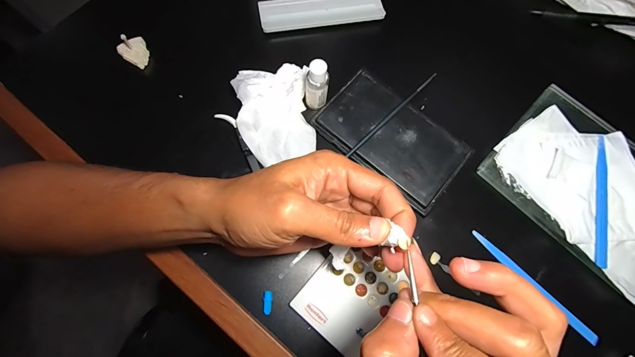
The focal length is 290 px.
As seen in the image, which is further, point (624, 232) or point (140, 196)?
point (624, 232)

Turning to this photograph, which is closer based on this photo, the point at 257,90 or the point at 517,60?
the point at 257,90

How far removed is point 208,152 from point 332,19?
0.217 metres

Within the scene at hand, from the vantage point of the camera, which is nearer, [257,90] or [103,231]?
[103,231]

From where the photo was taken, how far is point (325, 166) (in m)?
0.188

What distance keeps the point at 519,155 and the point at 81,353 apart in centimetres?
125.3

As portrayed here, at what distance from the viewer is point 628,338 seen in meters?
0.266

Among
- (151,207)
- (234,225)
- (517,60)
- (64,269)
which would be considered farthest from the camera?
(64,269)

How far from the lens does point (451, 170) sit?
0.972 ft

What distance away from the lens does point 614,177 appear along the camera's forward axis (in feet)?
0.968

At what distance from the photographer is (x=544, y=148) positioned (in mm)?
303

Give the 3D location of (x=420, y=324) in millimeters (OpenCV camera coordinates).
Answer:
(47, 66, 132)

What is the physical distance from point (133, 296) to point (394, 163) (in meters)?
1.077

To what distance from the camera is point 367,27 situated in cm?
37.0

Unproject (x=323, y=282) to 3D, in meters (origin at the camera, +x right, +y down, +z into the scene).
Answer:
(0.006, 0.094, 0.263)

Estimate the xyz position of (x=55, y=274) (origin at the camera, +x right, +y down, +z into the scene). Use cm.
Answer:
(-83.3, 30.6, 92.7)

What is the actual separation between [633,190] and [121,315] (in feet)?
4.134

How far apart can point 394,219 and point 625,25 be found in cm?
41.9

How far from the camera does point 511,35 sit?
39.7cm

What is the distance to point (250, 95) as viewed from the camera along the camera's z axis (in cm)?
29.3

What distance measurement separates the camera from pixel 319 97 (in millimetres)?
297

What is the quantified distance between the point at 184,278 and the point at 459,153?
29.5 centimetres

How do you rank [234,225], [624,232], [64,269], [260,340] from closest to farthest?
[234,225] < [260,340] < [624,232] < [64,269]
